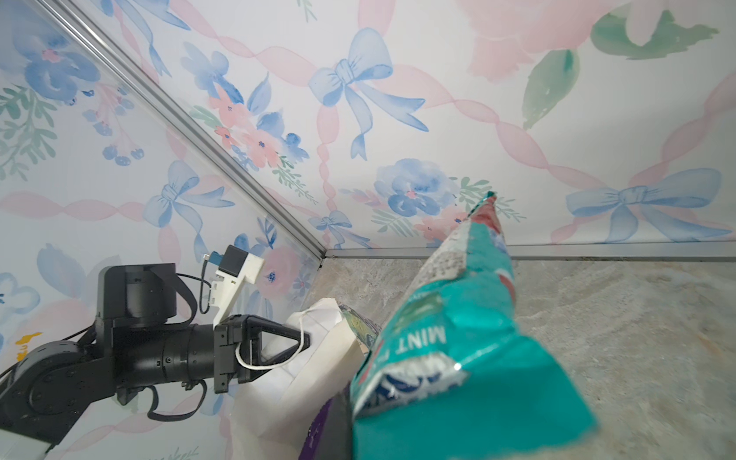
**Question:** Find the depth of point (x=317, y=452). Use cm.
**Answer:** 7

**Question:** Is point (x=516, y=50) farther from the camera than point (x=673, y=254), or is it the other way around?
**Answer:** point (x=673, y=254)

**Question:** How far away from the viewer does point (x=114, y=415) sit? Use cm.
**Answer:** 50

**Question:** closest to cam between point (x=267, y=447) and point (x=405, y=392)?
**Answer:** point (x=405, y=392)

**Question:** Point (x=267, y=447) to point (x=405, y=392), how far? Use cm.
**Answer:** 35

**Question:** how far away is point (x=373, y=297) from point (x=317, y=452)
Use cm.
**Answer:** 59

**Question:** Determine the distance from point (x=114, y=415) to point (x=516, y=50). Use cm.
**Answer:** 82

